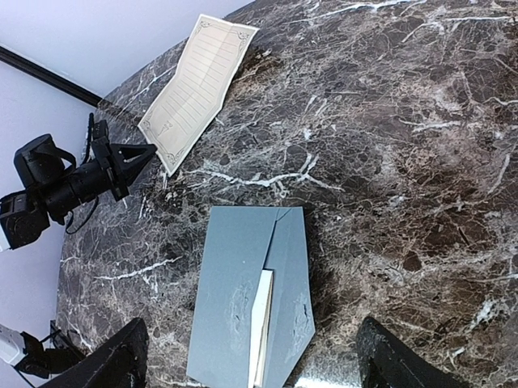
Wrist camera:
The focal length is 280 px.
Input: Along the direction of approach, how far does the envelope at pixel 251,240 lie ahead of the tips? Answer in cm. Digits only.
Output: 18.1
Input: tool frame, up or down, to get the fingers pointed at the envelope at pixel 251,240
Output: down
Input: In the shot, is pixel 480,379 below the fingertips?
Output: yes
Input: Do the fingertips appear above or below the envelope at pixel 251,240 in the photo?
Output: below
